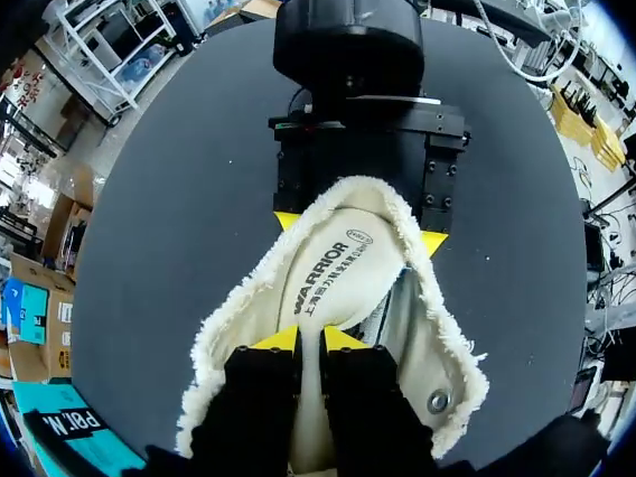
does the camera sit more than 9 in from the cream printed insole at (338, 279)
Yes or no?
no
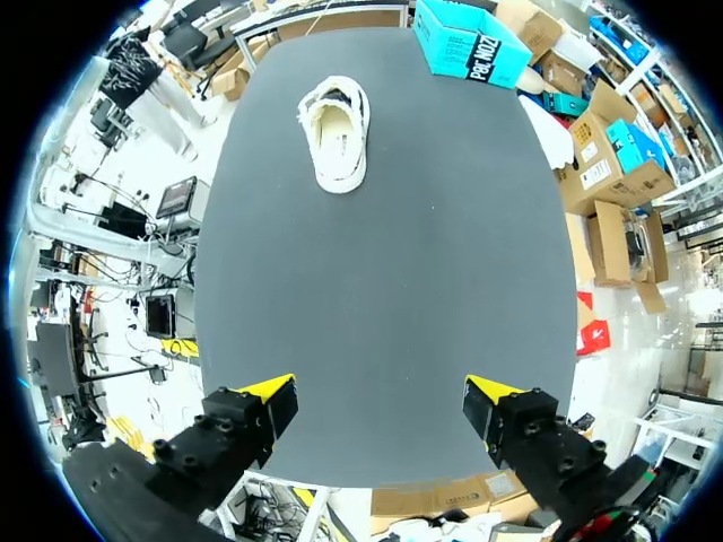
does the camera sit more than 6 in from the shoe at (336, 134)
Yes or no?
yes
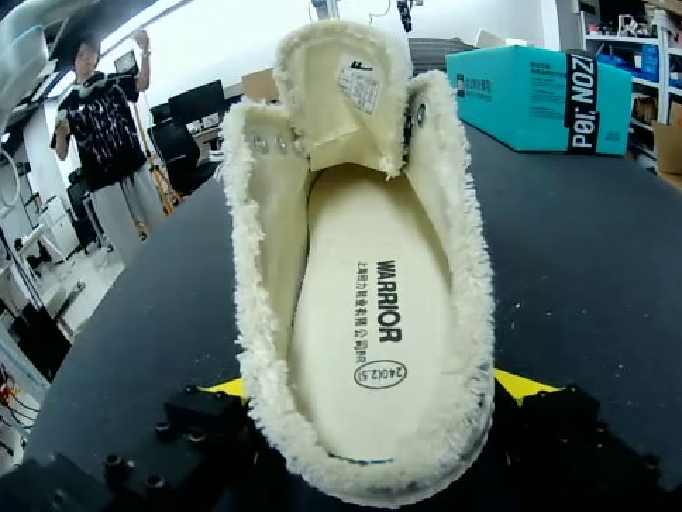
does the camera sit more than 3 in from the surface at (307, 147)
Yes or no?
yes
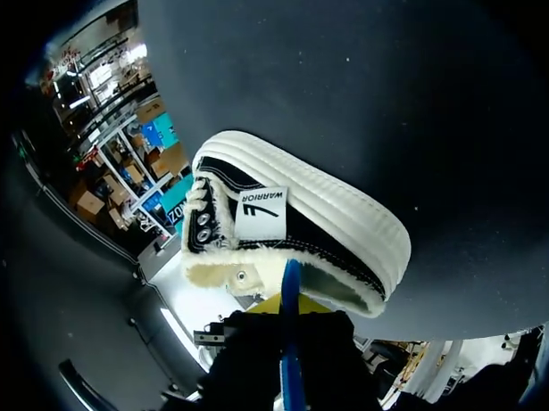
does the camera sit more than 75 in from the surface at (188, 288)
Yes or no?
yes
